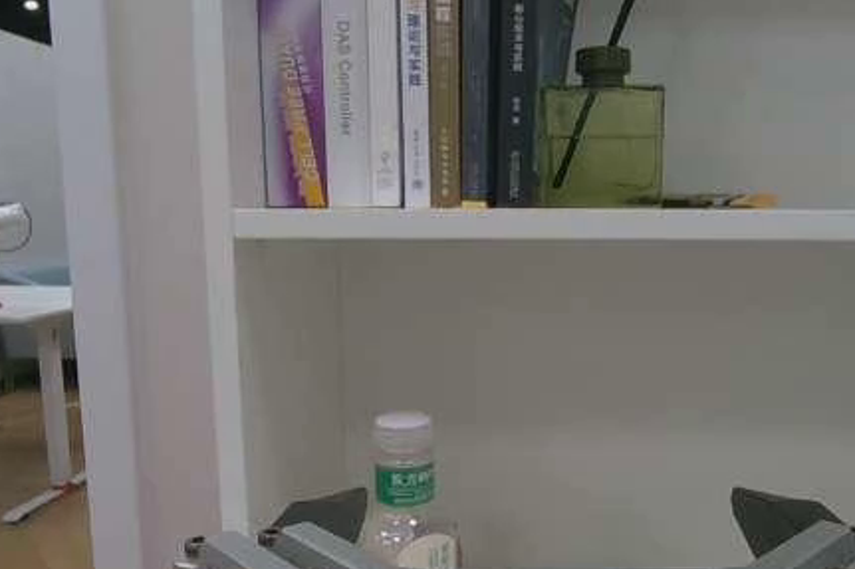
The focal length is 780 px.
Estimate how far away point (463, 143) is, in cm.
52.3
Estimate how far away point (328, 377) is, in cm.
69.9
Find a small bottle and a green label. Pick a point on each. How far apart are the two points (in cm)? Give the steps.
Small bottle: at (615, 165), depth ~ 58.0 cm
Green label: at (409, 486), depth ~ 53.0 cm
Offset across the image ~ 27.1 cm
Depth offset = 58.0 - 53.0 = 5.0 cm
Total distance = sqrt(offset across the image**2 + depth offset**2) = sqrt(27.1**2 + 5.0**2) = 27.6 cm
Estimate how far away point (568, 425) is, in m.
0.742
